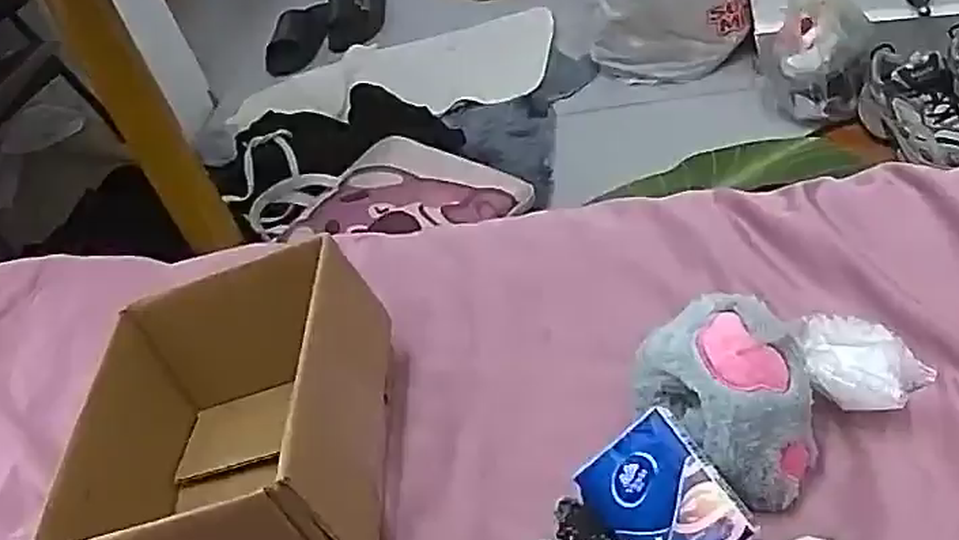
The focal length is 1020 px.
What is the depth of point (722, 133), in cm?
137.8
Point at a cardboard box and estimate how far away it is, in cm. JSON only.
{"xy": [185, 460], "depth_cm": 58.7}
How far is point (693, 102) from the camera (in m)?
1.449
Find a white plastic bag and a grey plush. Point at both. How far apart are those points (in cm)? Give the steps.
White plastic bag: pixel (857, 362), depth ≈ 44.1 cm
Grey plush: pixel (737, 429), depth ≈ 41.6 cm
Difference across the image ≈ 6.8 cm
Depth difference = 44.1 - 41.6 = 2.5 cm
Distance = sqrt(difference across the image^2 + depth difference^2) = sqrt(6.8^2 + 2.5^2) = 7.2 cm
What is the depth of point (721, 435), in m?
0.418
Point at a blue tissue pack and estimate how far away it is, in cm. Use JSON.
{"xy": [676, 521], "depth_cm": 41.6}
